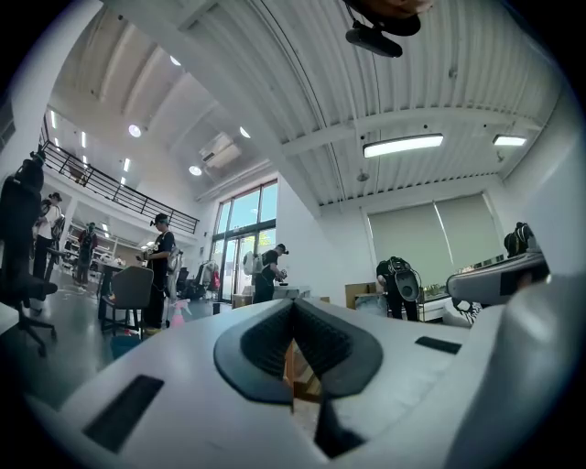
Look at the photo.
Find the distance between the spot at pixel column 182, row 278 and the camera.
4.03m

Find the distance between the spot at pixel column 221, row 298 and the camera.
4.40m

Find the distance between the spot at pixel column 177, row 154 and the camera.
4.69m

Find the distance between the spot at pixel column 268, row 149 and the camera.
1.64m

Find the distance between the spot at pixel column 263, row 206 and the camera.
5.00m

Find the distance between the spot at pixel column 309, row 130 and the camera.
1.57m

